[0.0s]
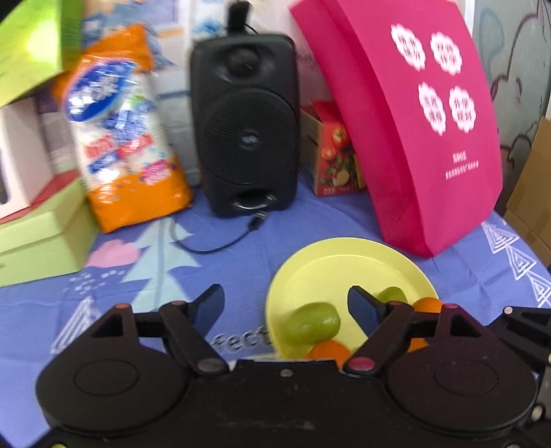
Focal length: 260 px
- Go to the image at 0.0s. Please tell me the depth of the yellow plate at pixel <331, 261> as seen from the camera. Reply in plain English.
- From the lens, the yellow plate at pixel <331, 261> is about 11.2 inches away.
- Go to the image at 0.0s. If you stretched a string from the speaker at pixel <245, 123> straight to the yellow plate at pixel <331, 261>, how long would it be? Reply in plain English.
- The direct distance between the speaker at pixel <245, 123> and the yellow plate at pixel <331, 261> works out to 7.1 inches.
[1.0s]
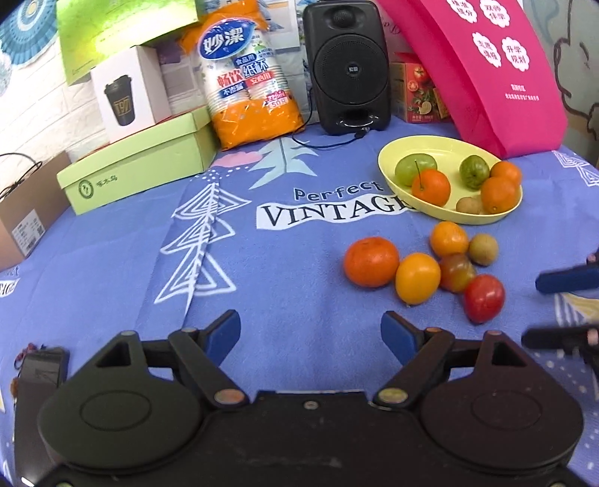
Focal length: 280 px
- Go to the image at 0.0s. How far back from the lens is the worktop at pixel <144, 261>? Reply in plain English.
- The depth of the worktop at pixel <144, 261> is 10.8 inches.
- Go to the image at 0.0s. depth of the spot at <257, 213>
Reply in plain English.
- Seen from the camera, the spot at <257, 213> lies at a depth of 13.4 inches.
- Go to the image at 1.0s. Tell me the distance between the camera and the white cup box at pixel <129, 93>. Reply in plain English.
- The camera is separated from the white cup box at pixel <129, 93> by 12.9 inches.
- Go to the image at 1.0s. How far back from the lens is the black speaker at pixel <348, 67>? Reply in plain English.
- The camera sees the black speaker at pixel <348, 67> at a depth of 14.1 inches.
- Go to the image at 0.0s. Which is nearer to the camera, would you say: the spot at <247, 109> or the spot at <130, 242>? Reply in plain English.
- Of the spot at <247, 109> and the spot at <130, 242>, nearest the camera position is the spot at <247, 109>.
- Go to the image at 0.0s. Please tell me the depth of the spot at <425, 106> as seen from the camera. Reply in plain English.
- Looking through the camera, the spot at <425, 106> is about 10.4 inches away.
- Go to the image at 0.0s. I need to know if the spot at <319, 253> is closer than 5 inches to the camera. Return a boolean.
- False
